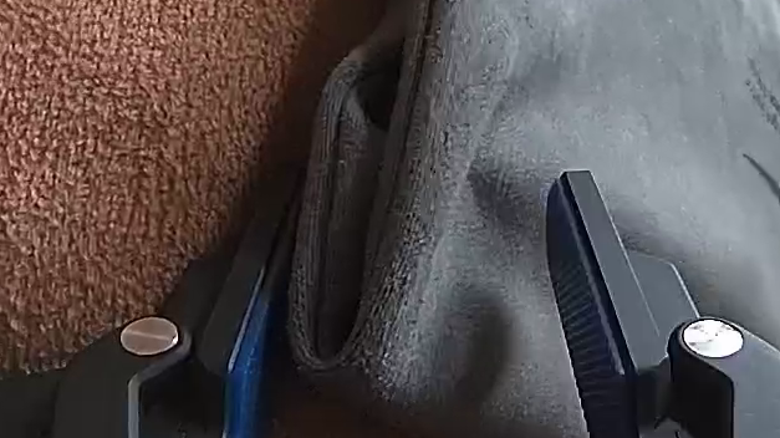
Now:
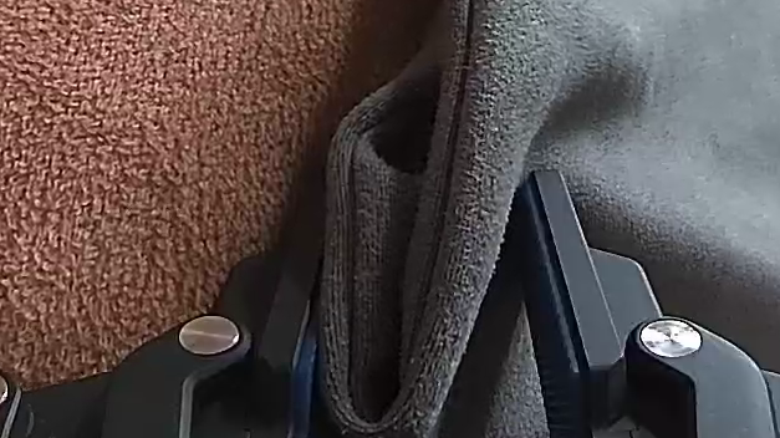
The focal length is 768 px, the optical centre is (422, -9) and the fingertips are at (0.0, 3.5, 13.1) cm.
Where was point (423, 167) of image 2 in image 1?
[387, 125]
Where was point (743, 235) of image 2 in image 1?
[671, 220]
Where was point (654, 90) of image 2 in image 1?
[595, 68]
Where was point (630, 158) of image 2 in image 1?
[576, 134]
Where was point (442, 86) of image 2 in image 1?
[404, 52]
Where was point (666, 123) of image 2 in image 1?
[605, 102]
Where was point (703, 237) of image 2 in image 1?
[637, 219]
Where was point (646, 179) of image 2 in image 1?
[593, 157]
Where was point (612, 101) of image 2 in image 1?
[554, 76]
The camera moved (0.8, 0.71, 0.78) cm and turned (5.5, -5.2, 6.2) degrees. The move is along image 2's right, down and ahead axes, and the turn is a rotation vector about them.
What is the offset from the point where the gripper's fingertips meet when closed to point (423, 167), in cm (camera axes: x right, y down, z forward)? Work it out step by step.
In image 1: (387, 125)
Lens distortion: small
Without the rotation = (387, 125) rotated by (-5.5, 5.2, -6.2) degrees = (476, 202)
Parallax in x = 476 − 423 = 53 px
Pixels from centre = 476 − 422 = 54 px
Depth = (focal length × move right − pixels from centre × move ahead) / parallax = (768 × 0.8 − 54 × 0.78) / 53 = (614.4 − 42.12) / 53 = 572.28 / 53 = 10.8 cm
Right of the camera = (x − centre x) × depth / focal length = (423 − 422) × 10.8 / 768 = 0.0 cm
Down from the camera = (y − centre y) × depth / focal length = (167 − (-9)) × 10.8 / 768 = 2.5 cm
Offset = (right, down, depth) − fingertips = (0.0, 2.5, 10.8) − (0.0, 3.5, 13.1) = (0.0, -1.0, -2.3) cm
Between the fingers? maybe
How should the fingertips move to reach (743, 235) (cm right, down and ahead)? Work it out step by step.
In image 1: (671, 220)
Lens distortion: too large to triangulate
Depth by eye ≈ 16.6 cm
Right of the camera ≈ 7.7 cm
Down from the camera ≈ 5.9 cm
Offset = (right, down, depth) − fingertips = (7.7, 5.9, 16.6) − (0.0, 3.5, 13.1) = (7.7, 2.4, 3.5) cm
Between the fingers? no
